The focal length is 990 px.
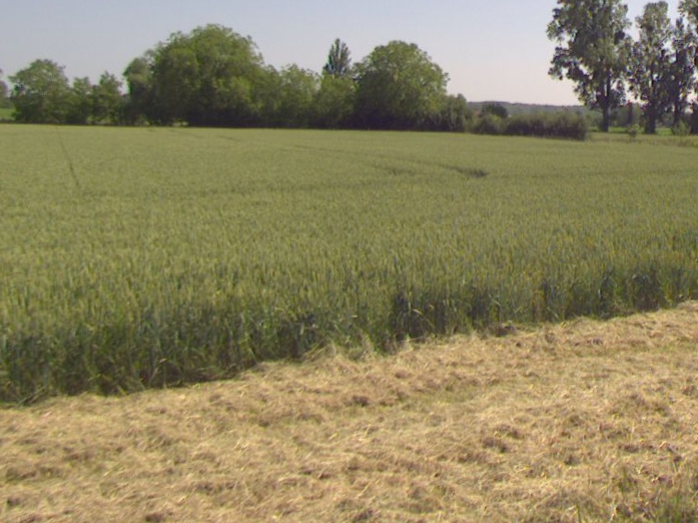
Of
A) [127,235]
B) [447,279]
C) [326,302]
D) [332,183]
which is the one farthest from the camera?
[332,183]

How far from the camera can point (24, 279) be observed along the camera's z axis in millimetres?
8968

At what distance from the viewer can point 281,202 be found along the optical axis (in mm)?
19406

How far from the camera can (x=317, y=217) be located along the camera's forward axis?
1627cm

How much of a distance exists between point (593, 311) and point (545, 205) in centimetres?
791

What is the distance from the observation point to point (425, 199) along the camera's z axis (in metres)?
19.4

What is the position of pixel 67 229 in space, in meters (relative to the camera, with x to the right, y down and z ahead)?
(-3.72, -0.46, 14.12)

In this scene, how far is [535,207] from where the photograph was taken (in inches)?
690

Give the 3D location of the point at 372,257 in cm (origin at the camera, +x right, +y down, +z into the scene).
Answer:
(28, -4, 1051)

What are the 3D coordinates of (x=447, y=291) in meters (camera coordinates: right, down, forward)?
(0.95, 0.28, 9.41)

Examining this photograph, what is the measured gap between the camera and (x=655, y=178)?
25.1m

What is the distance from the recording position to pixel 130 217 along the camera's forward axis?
54.2 ft

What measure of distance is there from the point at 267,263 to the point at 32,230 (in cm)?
523

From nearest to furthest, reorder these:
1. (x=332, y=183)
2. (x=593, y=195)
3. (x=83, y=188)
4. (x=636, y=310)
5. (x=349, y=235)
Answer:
(x=636, y=310) < (x=349, y=235) < (x=593, y=195) < (x=83, y=188) < (x=332, y=183)

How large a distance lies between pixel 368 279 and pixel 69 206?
927cm

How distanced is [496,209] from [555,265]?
6.94 metres

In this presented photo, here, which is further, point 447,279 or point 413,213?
point 413,213

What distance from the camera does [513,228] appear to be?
13046 mm

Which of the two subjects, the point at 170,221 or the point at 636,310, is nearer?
the point at 636,310

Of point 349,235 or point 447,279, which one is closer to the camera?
point 447,279

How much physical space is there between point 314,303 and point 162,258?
2.56 metres

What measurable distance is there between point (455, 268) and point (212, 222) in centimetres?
713

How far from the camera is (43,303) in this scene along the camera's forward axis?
8428 millimetres
